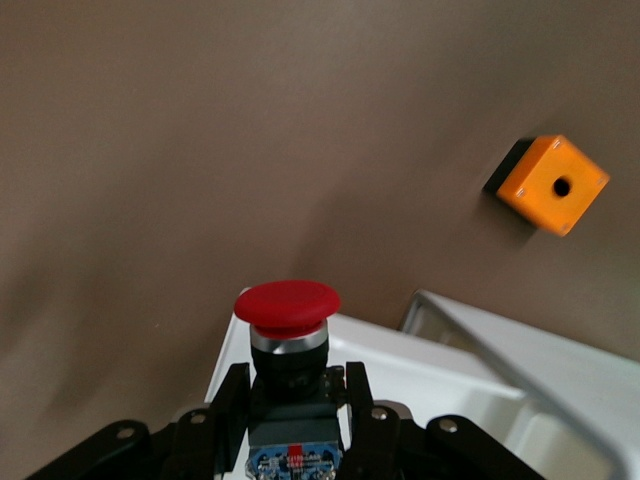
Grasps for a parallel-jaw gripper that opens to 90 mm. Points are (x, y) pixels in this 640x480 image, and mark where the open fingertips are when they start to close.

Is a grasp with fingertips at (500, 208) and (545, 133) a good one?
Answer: Yes

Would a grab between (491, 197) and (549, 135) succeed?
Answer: Yes

